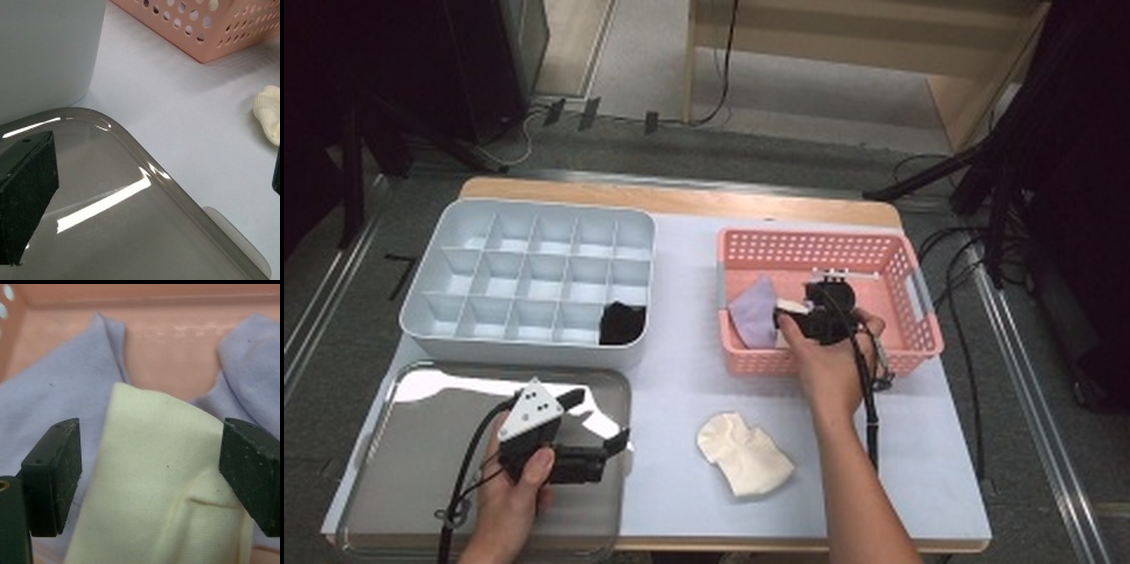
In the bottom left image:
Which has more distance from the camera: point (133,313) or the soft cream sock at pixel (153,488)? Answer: point (133,313)
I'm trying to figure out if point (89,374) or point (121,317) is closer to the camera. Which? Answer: point (89,374)
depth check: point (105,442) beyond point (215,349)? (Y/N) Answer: N.
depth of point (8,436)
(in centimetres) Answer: 13.2
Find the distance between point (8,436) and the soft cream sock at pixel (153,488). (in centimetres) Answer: 8.4
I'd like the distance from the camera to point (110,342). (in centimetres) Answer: 14.4
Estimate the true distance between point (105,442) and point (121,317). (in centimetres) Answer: 9.6
